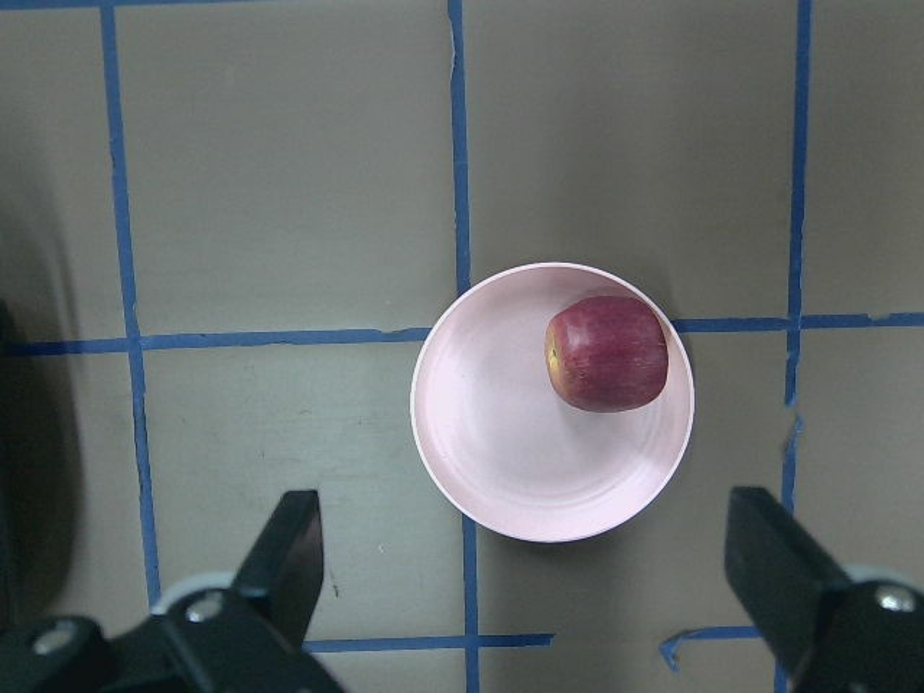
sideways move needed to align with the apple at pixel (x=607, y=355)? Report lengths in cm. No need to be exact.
6 cm right

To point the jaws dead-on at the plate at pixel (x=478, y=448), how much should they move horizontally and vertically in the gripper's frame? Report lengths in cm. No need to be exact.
2 cm left and 11 cm down

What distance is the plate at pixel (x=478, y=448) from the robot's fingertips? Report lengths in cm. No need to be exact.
34 cm

